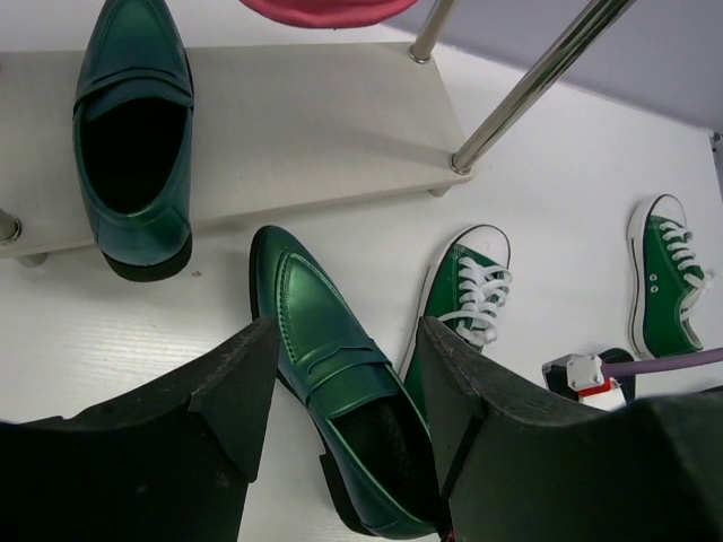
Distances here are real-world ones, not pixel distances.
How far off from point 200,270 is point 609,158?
643 mm

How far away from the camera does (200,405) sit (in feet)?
0.273

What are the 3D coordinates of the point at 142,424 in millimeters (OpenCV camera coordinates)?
(-32, 21, 63)

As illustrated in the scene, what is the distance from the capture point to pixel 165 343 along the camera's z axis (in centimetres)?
44.0

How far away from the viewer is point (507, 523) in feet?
0.231

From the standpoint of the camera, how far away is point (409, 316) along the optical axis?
1.720ft

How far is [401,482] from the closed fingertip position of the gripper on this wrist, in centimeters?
24.6

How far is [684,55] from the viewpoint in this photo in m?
0.660

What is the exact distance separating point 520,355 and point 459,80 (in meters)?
0.409

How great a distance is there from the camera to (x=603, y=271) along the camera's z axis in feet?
2.078

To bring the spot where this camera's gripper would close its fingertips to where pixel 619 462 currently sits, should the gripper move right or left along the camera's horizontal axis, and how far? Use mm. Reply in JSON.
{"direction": "right", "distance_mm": 29}

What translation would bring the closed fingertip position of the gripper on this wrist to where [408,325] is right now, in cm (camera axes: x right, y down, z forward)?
(5.7, 4.1, 37.2)

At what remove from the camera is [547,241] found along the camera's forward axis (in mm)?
619

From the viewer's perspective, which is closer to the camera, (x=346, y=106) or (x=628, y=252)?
(x=346, y=106)

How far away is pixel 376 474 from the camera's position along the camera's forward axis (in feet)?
1.120

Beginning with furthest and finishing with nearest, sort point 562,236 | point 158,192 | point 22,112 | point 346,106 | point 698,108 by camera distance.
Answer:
point 698,108
point 562,236
point 346,106
point 22,112
point 158,192

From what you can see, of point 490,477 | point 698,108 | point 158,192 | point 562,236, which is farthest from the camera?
point 698,108

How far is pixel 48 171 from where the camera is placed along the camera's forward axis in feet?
1.289

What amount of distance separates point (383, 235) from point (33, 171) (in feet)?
1.172

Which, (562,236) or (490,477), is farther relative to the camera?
(562,236)

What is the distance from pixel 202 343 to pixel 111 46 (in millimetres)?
280

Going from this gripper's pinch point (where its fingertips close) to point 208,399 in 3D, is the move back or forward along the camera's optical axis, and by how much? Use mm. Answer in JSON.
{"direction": "back", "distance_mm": 62}

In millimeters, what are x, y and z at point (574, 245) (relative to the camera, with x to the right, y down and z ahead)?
(301, -46, 631)

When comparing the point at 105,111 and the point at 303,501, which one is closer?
the point at 105,111

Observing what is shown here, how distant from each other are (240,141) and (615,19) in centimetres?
34.4

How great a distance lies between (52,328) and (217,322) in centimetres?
15.0

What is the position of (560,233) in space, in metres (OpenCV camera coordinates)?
(0.281, -0.063, 0.630)
